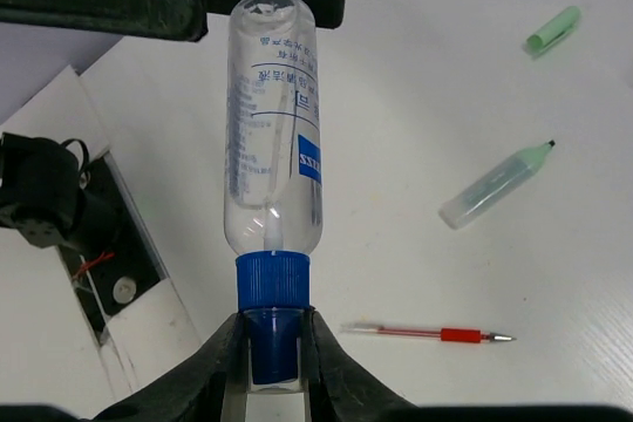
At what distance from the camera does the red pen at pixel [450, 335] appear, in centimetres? 36.1 centimetres.
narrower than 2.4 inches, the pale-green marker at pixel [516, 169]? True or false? True.
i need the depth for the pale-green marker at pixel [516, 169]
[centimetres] 37.5 centimetres.
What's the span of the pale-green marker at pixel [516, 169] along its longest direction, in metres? 0.107 metres.
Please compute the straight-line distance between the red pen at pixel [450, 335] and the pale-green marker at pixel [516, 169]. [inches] 5.7 inches.
